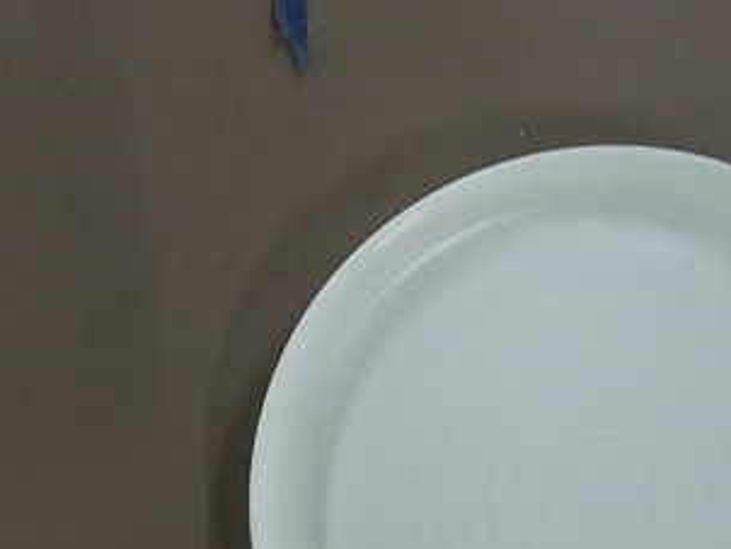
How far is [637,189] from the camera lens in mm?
296

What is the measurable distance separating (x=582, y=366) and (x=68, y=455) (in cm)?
13.9

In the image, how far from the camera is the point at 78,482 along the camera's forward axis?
297mm

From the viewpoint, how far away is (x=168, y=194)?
11.94 inches

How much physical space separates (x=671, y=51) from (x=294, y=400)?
139 mm

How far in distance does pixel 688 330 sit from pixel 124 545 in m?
0.161

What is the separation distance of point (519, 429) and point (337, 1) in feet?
0.409

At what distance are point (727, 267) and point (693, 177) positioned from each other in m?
0.026

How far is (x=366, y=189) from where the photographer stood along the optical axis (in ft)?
1.002

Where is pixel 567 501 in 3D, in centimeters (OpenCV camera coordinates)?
(5.4, 6.1, 29.7)

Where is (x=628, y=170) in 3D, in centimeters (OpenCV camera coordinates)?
(6.8, -2.7, 29.4)

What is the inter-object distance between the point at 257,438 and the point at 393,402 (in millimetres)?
38

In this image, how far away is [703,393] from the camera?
300 mm

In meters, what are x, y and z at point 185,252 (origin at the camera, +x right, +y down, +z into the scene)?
(-0.048, -0.006, 0.303)

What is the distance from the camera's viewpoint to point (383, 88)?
0.307 m

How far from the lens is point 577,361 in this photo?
300 mm

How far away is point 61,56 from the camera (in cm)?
30.4

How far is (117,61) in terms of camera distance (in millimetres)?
305
